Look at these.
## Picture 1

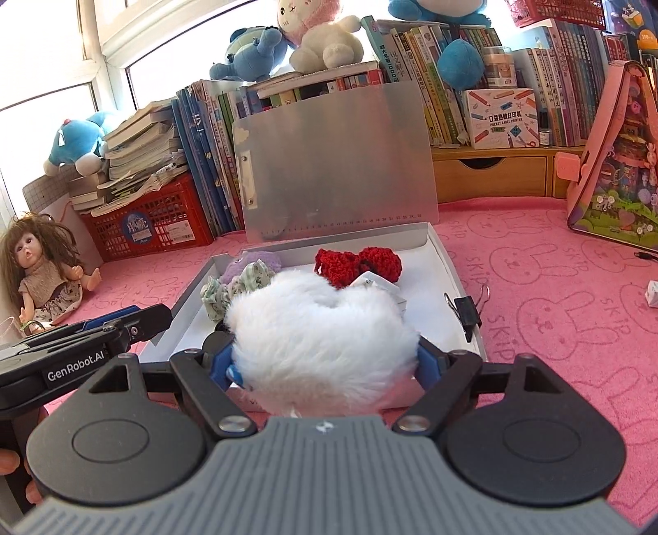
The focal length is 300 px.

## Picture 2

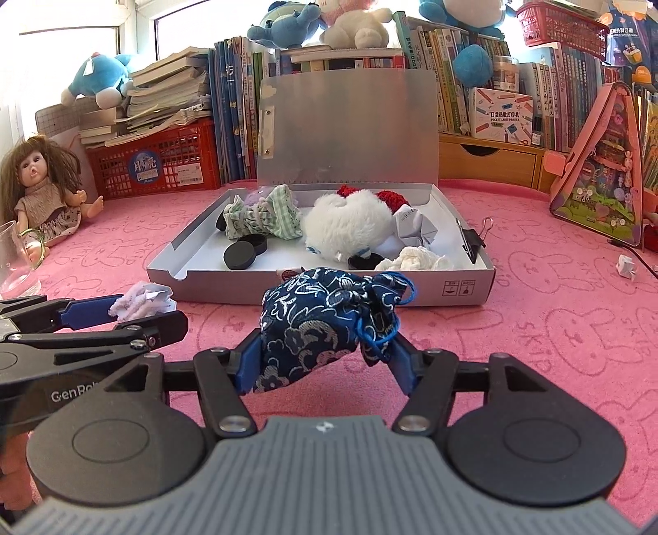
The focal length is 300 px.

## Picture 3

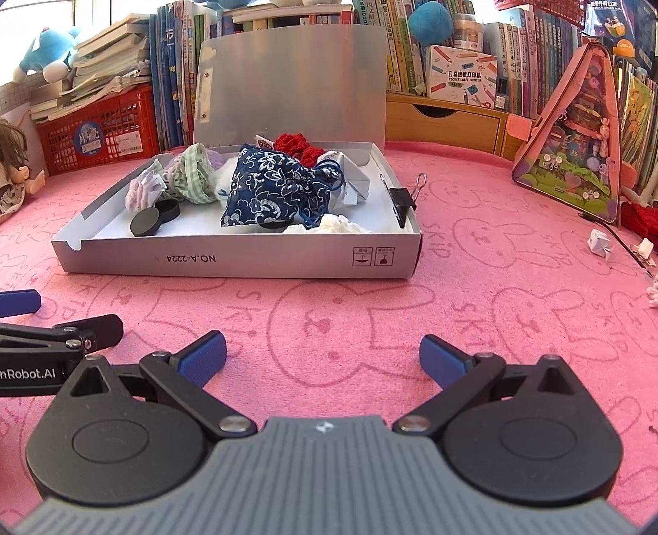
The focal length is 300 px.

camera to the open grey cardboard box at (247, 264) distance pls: 7.6 inches
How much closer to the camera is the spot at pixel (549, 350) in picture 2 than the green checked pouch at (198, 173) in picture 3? 3.3 inches
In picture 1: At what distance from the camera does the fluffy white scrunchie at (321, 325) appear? 4.3 inches
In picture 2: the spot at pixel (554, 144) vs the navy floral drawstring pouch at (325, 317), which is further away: the spot at pixel (554, 144)
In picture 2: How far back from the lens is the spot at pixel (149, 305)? 6.6 inches
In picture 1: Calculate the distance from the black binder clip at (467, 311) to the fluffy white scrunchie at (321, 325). 6.0 inches
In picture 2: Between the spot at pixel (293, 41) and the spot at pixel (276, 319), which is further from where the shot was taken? the spot at pixel (293, 41)
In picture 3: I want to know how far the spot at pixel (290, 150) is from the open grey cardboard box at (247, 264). 6.7 inches
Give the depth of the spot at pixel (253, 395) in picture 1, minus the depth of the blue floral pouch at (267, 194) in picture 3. -4.7 inches
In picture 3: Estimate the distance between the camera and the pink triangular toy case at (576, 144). 11.5 inches
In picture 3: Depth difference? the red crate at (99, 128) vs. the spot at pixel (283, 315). 11.0 inches
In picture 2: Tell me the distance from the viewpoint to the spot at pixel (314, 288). 5.3 inches
